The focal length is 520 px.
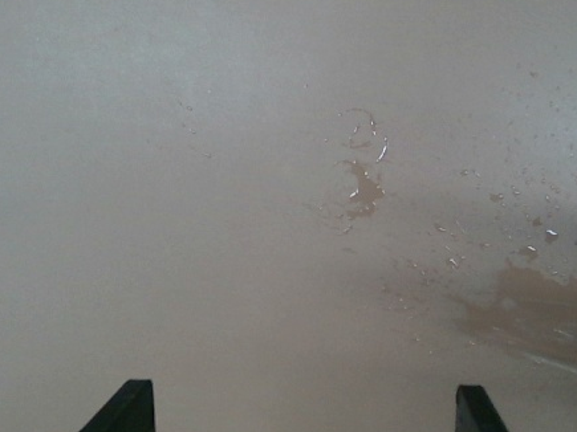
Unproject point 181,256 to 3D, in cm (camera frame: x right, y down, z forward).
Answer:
(-12.7, 4.8, 62.9)

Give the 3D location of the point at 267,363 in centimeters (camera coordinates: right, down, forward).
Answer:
(-2.5, 18.4, 64.4)

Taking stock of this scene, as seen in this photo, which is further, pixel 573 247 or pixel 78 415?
pixel 78 415

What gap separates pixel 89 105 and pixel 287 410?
0.437 meters

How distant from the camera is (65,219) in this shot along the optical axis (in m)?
0.632

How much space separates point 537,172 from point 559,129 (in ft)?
0.181

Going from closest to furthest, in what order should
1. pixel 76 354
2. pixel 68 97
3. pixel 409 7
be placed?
pixel 409 7 < pixel 68 97 < pixel 76 354

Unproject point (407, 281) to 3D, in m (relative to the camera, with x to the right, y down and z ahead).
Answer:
(0.145, 0.080, 0.612)

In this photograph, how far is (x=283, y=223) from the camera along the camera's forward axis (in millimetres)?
612

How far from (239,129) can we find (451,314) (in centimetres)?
33.8

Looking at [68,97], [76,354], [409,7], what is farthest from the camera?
[76,354]

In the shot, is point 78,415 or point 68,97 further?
point 78,415

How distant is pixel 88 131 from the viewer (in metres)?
0.612

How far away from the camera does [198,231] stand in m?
0.622

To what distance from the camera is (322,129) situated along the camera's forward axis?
58.9 cm

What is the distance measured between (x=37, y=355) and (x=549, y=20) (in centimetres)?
72.8

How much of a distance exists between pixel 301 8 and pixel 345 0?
4.9 cm

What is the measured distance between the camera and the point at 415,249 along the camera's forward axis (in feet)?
1.983

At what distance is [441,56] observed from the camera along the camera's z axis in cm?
56.5

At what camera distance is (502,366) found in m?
0.621

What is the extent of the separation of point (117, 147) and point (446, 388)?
0.495 metres

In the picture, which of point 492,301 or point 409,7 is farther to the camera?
point 492,301

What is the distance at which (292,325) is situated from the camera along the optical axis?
63.3 centimetres
